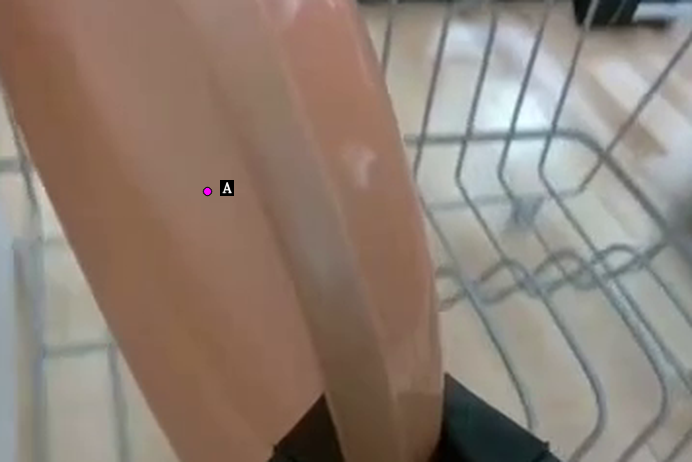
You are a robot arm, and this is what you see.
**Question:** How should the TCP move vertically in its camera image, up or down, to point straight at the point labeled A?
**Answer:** For the fingers to point right at the point labeled A, the wrist-cam view says move up.

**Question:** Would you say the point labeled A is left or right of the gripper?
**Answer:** To line up with the point labeled A, the gripper must shift left.

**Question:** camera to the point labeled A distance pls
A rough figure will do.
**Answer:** The point labeled A is at a depth of 14 centimeters.

